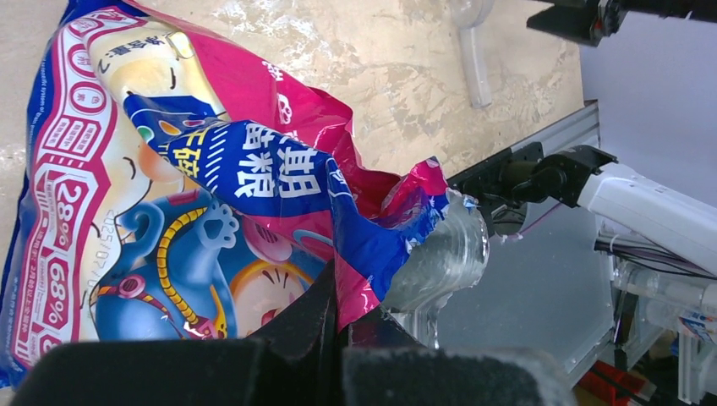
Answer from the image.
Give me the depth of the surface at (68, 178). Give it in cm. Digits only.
19.5
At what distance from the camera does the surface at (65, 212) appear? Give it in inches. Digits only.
7.6
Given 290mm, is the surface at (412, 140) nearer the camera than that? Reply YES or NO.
NO
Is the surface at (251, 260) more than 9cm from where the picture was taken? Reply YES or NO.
YES
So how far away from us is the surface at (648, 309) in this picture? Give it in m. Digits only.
0.957
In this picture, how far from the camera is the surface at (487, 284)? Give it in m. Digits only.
0.610
